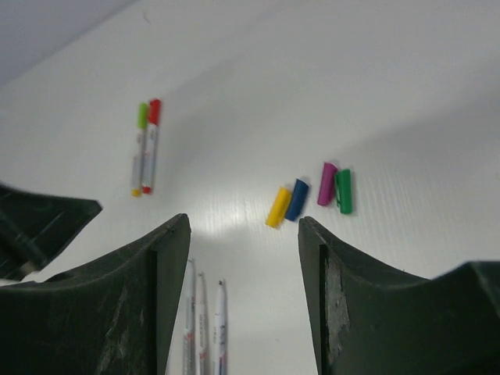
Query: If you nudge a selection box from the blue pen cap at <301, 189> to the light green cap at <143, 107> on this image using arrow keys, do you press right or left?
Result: left
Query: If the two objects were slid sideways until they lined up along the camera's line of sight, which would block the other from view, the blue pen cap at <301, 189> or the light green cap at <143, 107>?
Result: the blue pen cap
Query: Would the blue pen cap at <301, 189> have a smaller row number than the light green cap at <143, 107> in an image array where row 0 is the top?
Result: no
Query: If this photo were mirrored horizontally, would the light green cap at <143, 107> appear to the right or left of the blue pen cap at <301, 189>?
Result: right
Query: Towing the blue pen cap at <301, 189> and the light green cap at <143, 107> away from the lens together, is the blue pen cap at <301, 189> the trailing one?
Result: yes
